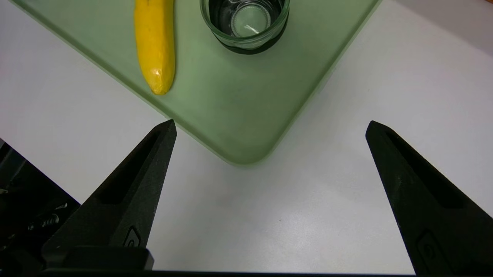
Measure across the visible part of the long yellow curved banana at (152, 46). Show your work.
True span ≈ 3.5 cm
Endpoints: (136, 47), (174, 46)
Apparent span = √((174 − 136)² + (47 − 46)²) = 38 px
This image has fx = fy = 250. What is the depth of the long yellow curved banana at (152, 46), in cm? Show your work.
Distance from the camera = focal length × true span / apparent span = 250 × 3.5 / 38 = 23.0 cm
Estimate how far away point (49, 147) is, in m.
0.287
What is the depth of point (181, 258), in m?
0.269
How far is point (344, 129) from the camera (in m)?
0.250
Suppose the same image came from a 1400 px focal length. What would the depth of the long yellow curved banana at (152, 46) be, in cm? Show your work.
Distance from the camera = focal length × true span / apparent span = 1400 × 3.5 / 38 = 128.9 cm
